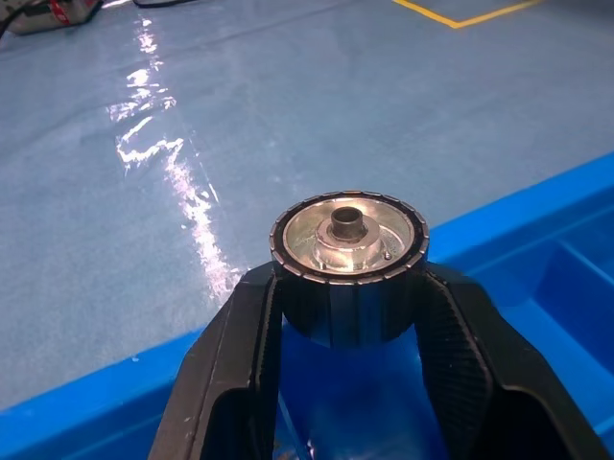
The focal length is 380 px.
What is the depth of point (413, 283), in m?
0.083
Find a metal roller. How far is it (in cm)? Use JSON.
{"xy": [348, 249], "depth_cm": 8.3}
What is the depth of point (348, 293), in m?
0.078
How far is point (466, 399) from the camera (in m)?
0.066
